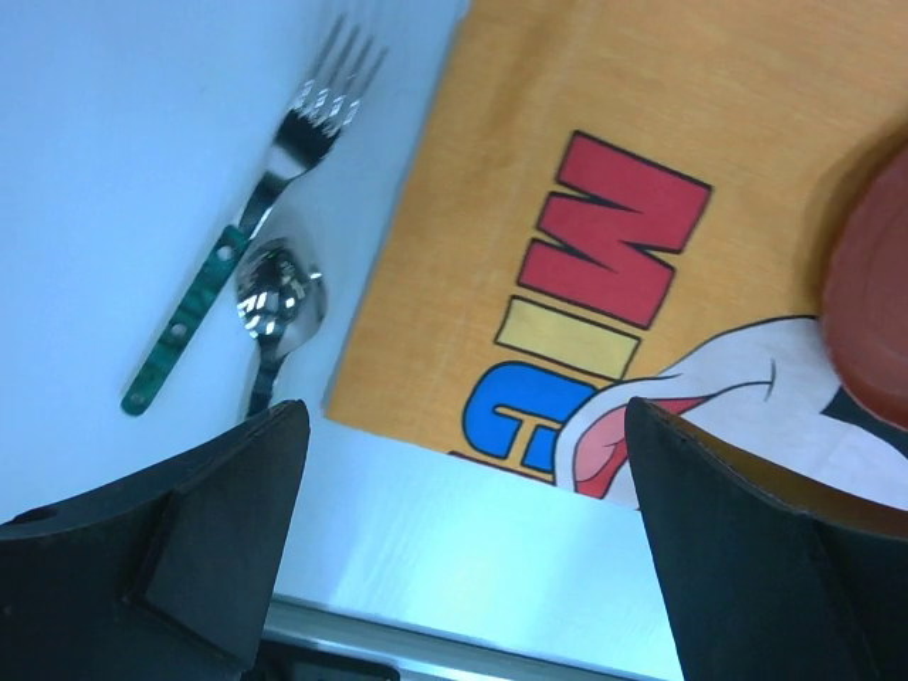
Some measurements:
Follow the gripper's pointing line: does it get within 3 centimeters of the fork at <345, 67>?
Nope.
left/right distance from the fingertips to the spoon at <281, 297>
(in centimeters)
Just about 8.2 centimeters to the left.
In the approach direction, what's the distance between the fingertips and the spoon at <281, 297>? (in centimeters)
9.2 centimeters from the fingertips.
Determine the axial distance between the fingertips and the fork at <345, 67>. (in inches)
Around 6.1 inches to go.
